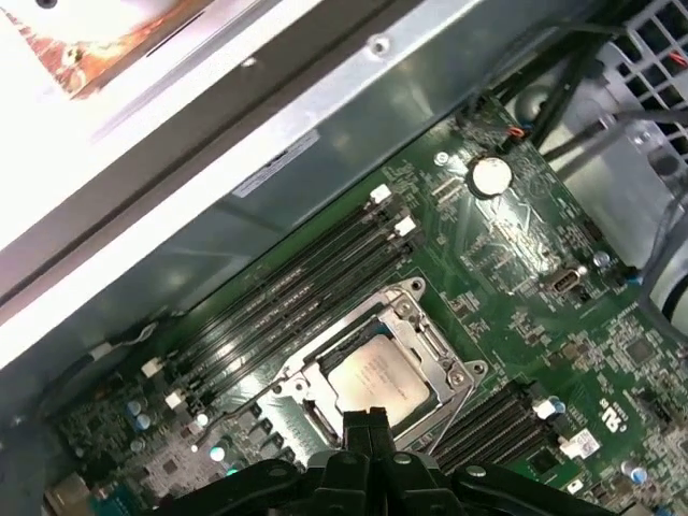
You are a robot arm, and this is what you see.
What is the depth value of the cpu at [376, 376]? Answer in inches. About 8.7 inches from the camera.
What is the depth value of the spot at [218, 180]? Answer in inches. About 3.2 inches from the camera.
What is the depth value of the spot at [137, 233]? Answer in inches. About 3.3 inches from the camera.
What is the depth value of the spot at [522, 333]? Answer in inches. About 9.0 inches from the camera.
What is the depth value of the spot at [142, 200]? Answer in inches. About 3.2 inches from the camera.
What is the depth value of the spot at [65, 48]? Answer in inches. About 9.9 inches from the camera.
